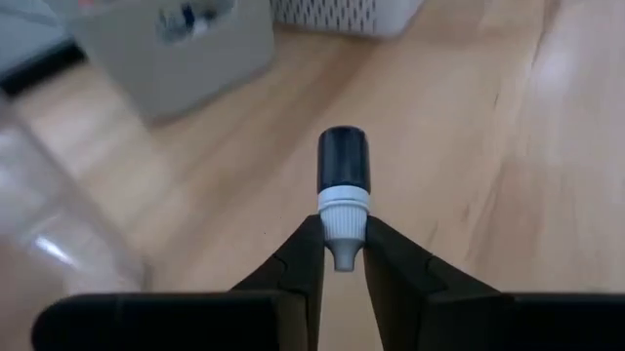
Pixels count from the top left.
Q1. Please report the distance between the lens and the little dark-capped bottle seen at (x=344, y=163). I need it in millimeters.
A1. 111 mm

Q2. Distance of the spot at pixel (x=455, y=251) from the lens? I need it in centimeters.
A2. 14.1 cm

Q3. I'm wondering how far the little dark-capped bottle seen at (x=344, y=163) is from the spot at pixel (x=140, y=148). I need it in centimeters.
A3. 16.5 cm

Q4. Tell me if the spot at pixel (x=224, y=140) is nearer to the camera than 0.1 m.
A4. no

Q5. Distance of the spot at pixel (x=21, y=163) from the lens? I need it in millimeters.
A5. 216 mm

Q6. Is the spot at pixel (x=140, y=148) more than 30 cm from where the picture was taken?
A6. no

